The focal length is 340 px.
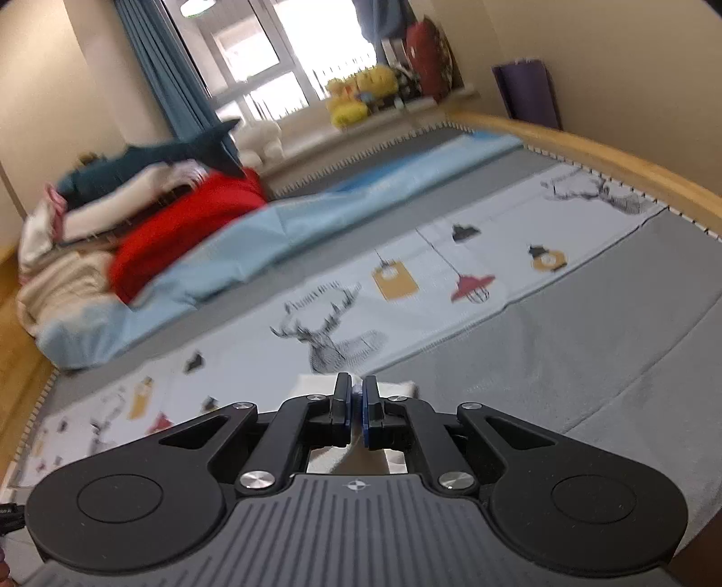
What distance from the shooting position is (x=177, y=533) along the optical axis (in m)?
0.039

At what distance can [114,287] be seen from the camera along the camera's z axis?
0.900m

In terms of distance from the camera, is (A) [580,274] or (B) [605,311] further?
(A) [580,274]

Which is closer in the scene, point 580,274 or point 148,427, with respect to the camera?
point 580,274

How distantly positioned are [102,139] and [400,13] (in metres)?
1.638

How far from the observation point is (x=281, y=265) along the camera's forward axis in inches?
32.84

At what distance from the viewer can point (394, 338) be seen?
0.483 metres

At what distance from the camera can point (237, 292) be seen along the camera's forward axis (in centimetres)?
83.0

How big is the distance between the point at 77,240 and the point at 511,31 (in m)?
1.859

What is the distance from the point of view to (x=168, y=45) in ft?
4.304

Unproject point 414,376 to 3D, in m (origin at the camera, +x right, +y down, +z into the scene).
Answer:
(0.070, 0.091, 0.416)

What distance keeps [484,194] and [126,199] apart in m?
1.049

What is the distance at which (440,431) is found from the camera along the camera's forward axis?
78mm

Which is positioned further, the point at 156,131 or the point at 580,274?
the point at 156,131

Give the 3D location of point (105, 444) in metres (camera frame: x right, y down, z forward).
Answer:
(-0.569, 0.317, 0.556)

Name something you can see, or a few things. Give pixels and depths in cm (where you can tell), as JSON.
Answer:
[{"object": "dark blue shark plush", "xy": [158, 158], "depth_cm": 92.2}, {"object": "light blue sheet", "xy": [270, 244], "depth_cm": 83.8}, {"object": "white garment", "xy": [316, 384]}, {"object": "printed strip", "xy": [406, 294], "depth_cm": 54.7}, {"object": "red cloth", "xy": [180, 235], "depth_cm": 85.9}]

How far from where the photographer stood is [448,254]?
0.585 m

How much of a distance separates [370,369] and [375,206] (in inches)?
19.86
